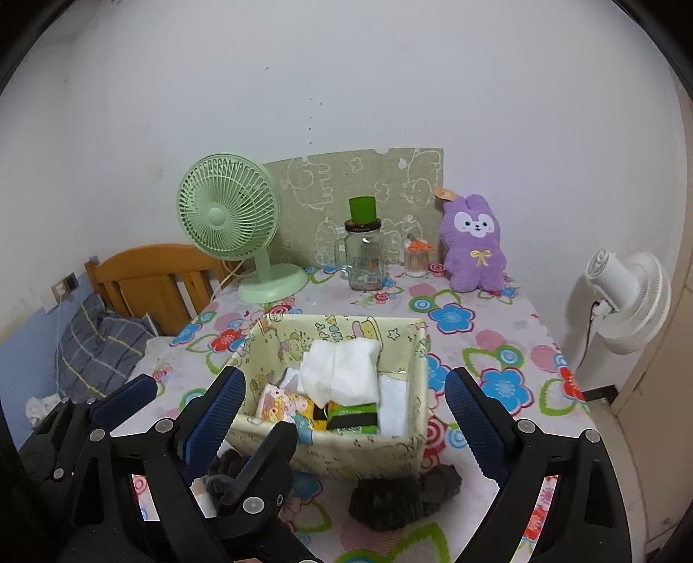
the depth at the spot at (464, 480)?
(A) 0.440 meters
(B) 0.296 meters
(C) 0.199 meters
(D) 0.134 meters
(C) 0.199 meters
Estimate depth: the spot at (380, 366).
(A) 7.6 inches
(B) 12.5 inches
(B) 12.5 inches
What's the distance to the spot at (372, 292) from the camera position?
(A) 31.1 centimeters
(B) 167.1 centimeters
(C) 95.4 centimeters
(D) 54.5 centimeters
(D) 54.5 centimeters
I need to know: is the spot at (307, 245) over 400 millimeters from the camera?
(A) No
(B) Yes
(B) Yes
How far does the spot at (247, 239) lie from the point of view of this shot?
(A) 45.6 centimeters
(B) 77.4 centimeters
(A) 45.6 centimeters
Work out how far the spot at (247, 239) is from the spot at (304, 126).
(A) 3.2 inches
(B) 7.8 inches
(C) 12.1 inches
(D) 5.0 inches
(C) 12.1 inches
